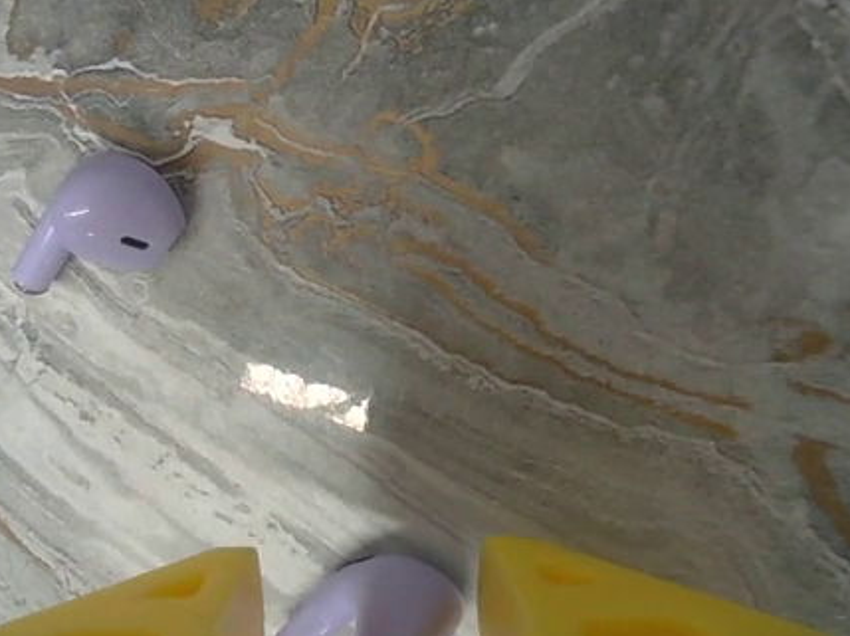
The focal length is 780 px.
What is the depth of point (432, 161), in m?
0.09
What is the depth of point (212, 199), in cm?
10.4
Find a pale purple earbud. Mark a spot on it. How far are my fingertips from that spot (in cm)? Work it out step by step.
Where the fingertips would meet: pixel (370, 577), depth ~ 9.3 cm
Pale purple earbud: pixel (113, 214), depth ~ 9.9 cm
Ahead = object depth - fingertip depth = 9.9 - 9.3 = 0.6 cm
Right of the fingertips ~ -3.3 cm
Down from the fingertips ~ -4.4 cm
Total distance = sqrt(ahead**2 + right**2 + down**2) = sqrt(0.6**2 + (-3.3)**2 + (-4.4)**2) = 5.5 cm
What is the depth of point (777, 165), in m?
0.08
